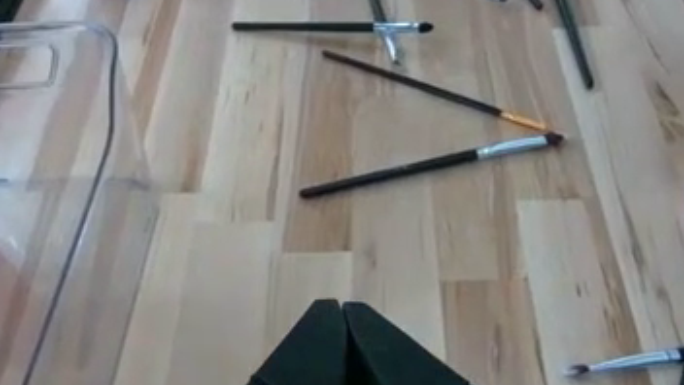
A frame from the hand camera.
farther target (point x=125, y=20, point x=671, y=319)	point x=125, y=20
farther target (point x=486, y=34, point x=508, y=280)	point x=486, y=34
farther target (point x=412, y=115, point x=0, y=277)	point x=412, y=115
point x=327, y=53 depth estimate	43.8 cm
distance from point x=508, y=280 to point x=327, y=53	20.5 cm
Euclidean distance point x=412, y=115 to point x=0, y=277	26.1 cm
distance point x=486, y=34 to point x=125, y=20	27.1 cm
